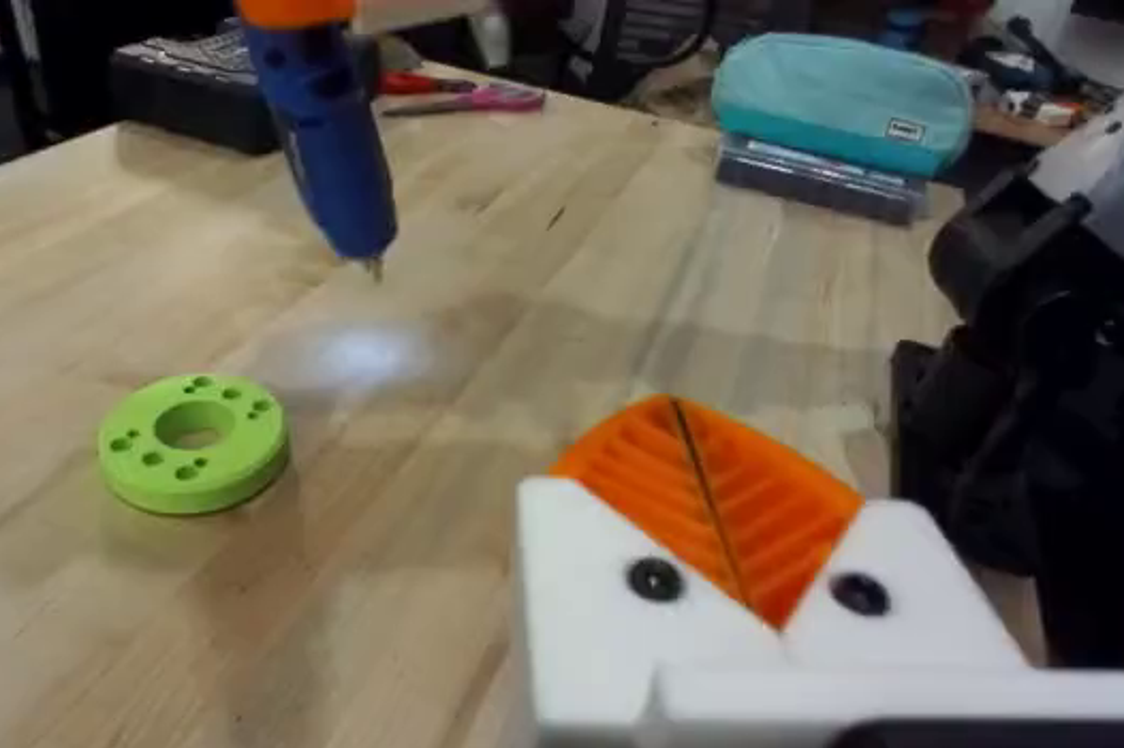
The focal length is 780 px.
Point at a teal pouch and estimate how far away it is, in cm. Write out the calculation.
Location: (847, 99)
Edges: (718, 68), (971, 129)
Size in the image = √((971 − 718)² + (129 − 68)²) = 260 px
Actual size ≈ 23.4 cm
Depth = focal length × actual size ÷ size in the image = 780 × 23.4 ÷ 260 = 70.2 cm
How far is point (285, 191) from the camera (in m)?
0.652
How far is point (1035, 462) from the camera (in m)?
0.421
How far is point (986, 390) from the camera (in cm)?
40.2
